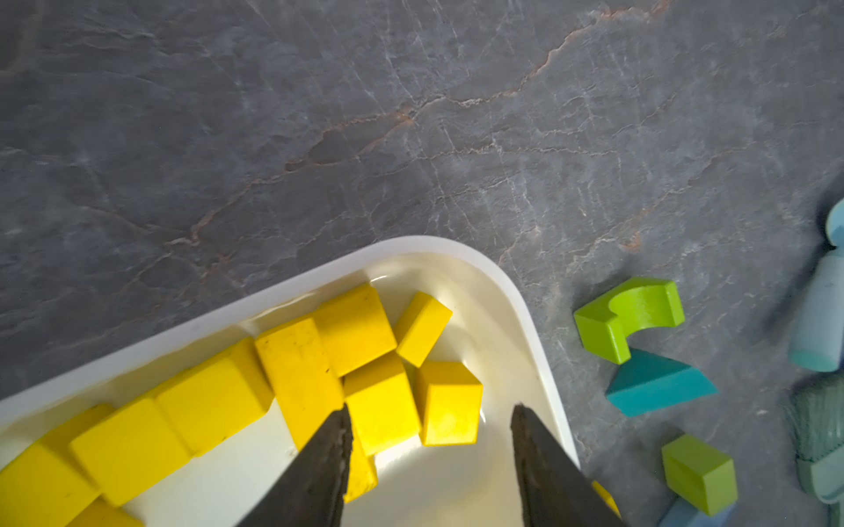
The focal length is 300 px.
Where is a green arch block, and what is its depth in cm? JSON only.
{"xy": [637, 306], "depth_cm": 20.0}
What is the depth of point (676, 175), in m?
0.224
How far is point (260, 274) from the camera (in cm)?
15.4
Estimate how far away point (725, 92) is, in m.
0.235
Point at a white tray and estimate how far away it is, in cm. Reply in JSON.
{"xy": [446, 485], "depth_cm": 17.9}
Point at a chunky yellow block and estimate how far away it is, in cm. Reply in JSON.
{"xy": [379, 396], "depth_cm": 14.0}
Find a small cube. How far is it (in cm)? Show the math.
Pixel: (420, 326)
Opposite edges: (401, 356), (437, 300)
Size in pixels = √((437 − 401)² + (356 − 300)²) = 67 px
Physical size ≈ 3.0 cm
Distance = focal length × physical size / size in pixels = 300 × 3.0 / 67 = 13.4 cm
